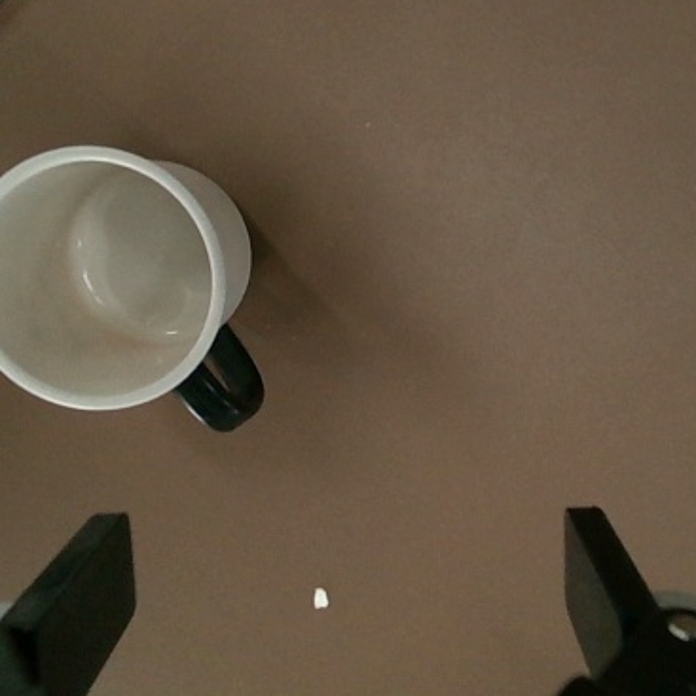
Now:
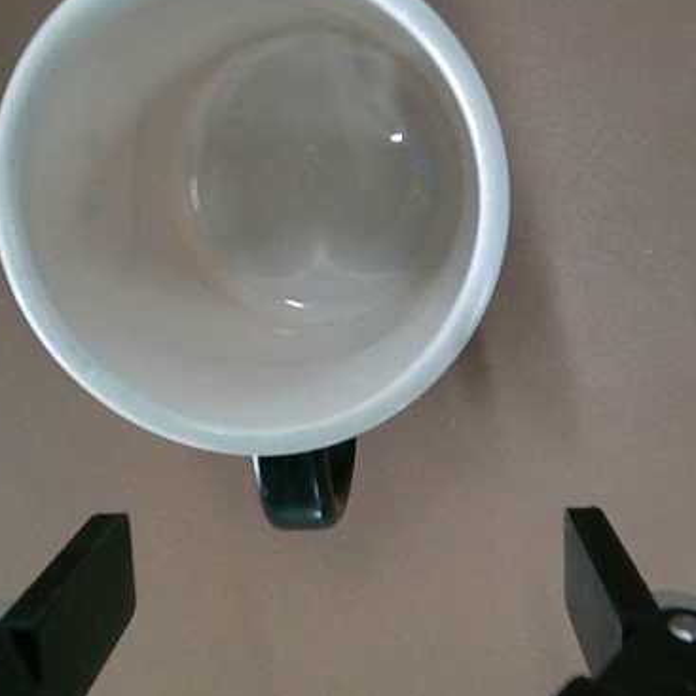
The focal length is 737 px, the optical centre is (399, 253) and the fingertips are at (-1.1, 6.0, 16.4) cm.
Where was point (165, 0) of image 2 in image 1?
[13, 208]
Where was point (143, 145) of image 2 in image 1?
[50, 287]
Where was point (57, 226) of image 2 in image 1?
[23, 346]
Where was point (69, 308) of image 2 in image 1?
[48, 378]
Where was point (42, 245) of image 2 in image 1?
[18, 356]
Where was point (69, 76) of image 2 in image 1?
out of view
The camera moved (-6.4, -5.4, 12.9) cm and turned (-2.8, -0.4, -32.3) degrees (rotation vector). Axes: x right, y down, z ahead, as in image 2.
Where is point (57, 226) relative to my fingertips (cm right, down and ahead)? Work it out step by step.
In image 1: (23, 346)
Lens distortion: small
Corrected for the turn = (23, 346) rotated by (2.8, 0.4, 32.3) degrees = (47, 98)
Parallax in y = 98 − 226 = -128 px
Pixels from centre = 98 − 253 = -155 px
Depth = (focal length × move down − pixels from centre × move ahead) / parallax = (737 × (-5.4) − (-155) × 12.9) / (-128) = (-3979.8 − (-1999.5)) / (-128) = -1980.3 / (-128) = 15.5 cm
Right of the camera = (x − centre x) × depth / focal length = (57 − 399) × 15.5 / 737 = -7.2 cm
Down from the camera = (y − centre y) × depth / focal length = (226 − 253) × 15.5 / 737 = -0.6 cm
Offset = (right, down, depth) − fingertips = (-7.2, -0.6, 15.5) − (-1.1, 6.0, 16.4) = (-6.1, -6.6, -0.9) cm
Is that point where the fingertips would close? no
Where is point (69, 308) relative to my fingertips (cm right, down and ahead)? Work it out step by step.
In image 1: (48, 378)
Lens distortion: small
Corrected for the turn = (48, 378) rotated by (2.8, 0.4, 32.3) degrees = (52, 139)
Parallax in y = 139 − 308 = -169 px
Pixels from centre = 139 − 253 = -114 px
Depth = (focal length × move down − pixels from centre × move ahead) / parallax = (737 × (-5.4) − (-114) × 12.9) / (-169) = (-3979.8 − (-1470.6)) / (-169) = -2509.2 / (-169) = 14.8 cm
Right of the camera = (x − centre x) × depth / focal length = (69 − 399) × 14.8 / 737 = -6.6 cm
Down from the camera = (y − centre y) × depth / focal length = (308 − 253) × 14.8 / 737 = 1.1 cm
Offset = (right, down, depth) − fingertips = (-6.6, 1.1, 14.8) − (-1.1, 6.0, 16.4) = (-5.5, -4.9, -1.6) cm
Is that point where the fingertips would close? no
